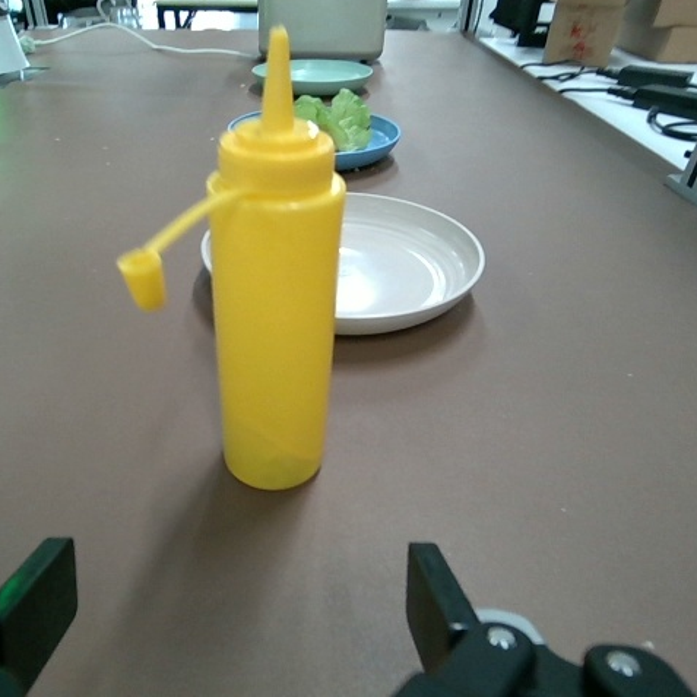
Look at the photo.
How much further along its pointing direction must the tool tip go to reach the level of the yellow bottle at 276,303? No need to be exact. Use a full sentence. Only counting the approach direction, the yellow bottle at 276,303 is forward of the fingertip plane by 4 cm.
